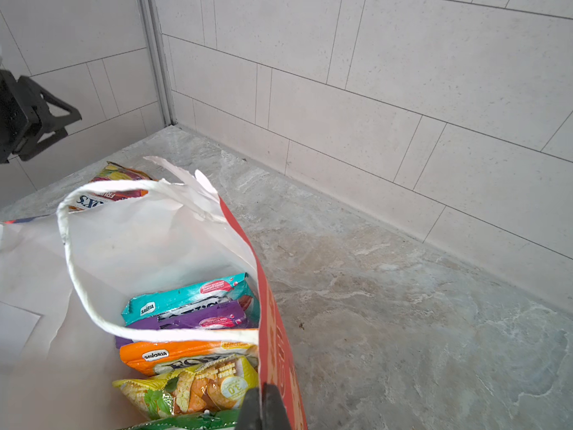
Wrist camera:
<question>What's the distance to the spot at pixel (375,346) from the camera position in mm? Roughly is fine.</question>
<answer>~403 millimeters.</answer>
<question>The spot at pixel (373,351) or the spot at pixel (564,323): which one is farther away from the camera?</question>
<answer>The spot at pixel (564,323).</answer>
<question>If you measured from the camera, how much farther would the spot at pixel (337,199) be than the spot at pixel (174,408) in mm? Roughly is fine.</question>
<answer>~433 millimeters.</answer>
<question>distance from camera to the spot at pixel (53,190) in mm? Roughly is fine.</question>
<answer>~564 millimeters.</answer>
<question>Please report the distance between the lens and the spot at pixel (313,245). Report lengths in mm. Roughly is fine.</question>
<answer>~528 millimeters.</answer>
